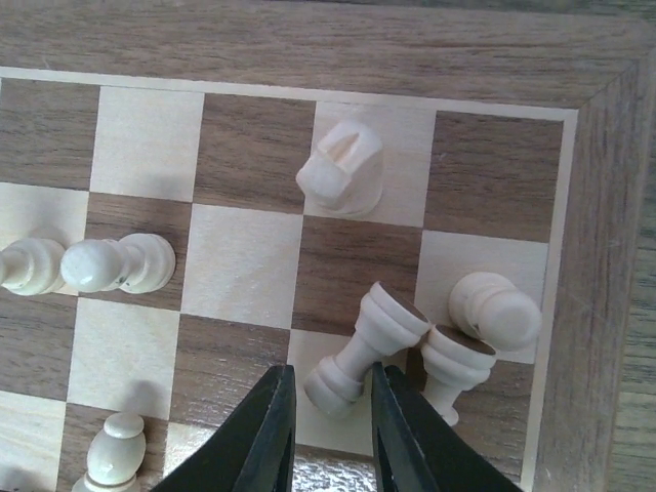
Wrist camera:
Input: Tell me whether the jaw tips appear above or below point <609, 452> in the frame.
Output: Above.
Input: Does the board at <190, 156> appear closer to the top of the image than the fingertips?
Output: Yes.
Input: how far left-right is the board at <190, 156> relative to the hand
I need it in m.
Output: Left: 0.039 meters.
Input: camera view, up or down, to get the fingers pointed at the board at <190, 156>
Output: Up.
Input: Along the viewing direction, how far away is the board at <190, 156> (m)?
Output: 0.108 meters.
